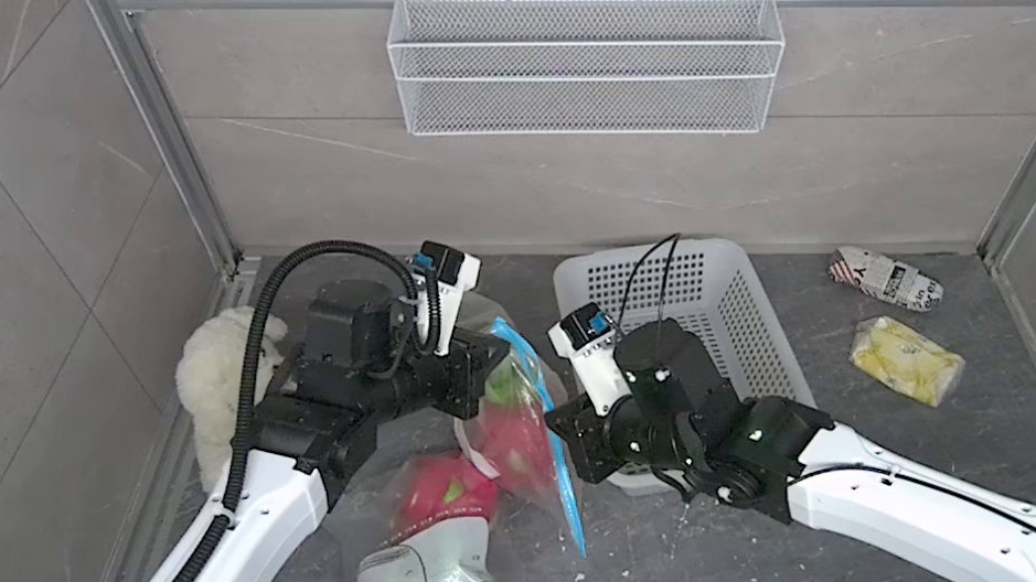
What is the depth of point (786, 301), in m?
1.169
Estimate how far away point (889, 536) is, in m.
0.522
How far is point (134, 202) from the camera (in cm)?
105.0
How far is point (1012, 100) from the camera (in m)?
1.075
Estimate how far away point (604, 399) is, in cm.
69.4
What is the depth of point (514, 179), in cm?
116.5
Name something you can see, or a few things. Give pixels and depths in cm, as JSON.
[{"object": "white red toy car", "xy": [886, 279], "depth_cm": 115.1}]
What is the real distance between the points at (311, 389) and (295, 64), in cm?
58.8
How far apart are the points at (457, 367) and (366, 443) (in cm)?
11.6
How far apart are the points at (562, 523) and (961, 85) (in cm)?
77.2
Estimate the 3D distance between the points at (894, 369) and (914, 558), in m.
0.587
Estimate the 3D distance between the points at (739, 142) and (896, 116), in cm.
20.9
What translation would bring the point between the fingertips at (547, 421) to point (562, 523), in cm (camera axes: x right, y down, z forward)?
1.4, 10.2, 0.6
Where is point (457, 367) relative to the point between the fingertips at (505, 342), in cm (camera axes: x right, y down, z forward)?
-3.4, 1.9, -9.9
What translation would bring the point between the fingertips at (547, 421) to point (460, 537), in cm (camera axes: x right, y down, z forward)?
-8.8, 11.9, 1.9
